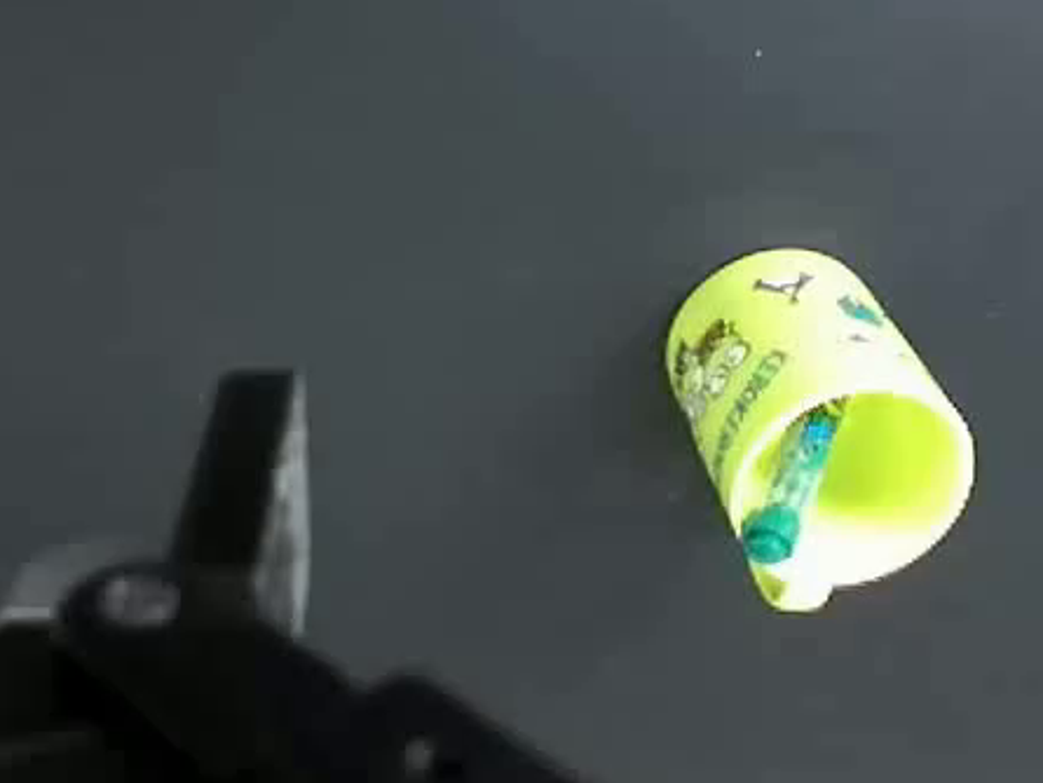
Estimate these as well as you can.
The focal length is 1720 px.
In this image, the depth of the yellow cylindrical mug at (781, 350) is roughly 60 cm.
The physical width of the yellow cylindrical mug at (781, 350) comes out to 8 cm.
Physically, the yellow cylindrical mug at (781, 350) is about 12 cm in length.
